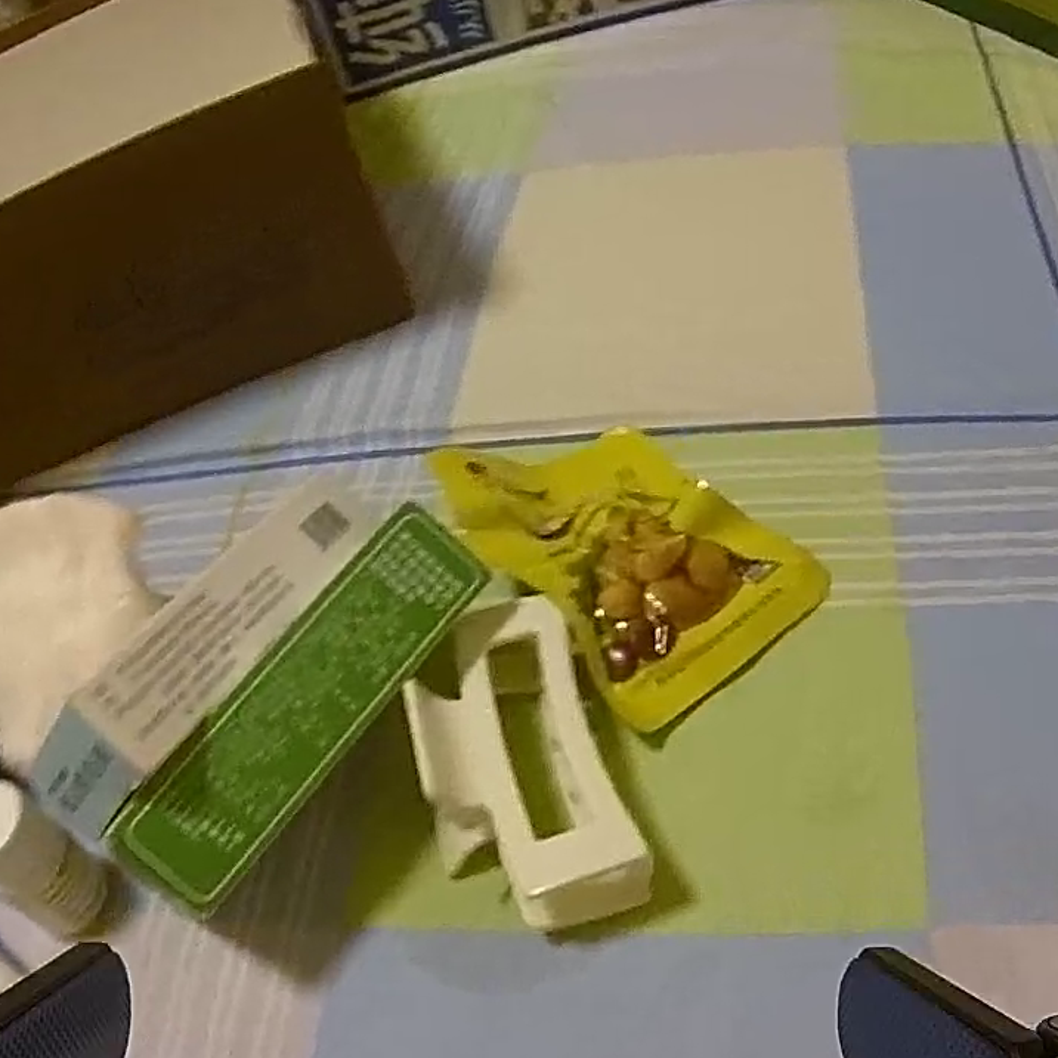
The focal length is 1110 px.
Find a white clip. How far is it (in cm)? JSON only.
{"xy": [588, 872], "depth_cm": 24.8}
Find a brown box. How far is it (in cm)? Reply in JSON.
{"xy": [120, 212], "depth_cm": 34.9}
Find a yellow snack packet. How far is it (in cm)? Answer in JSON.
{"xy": [662, 579], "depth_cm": 30.3}
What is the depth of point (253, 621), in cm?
27.7
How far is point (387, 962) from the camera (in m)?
0.28
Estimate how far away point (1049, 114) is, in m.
0.41
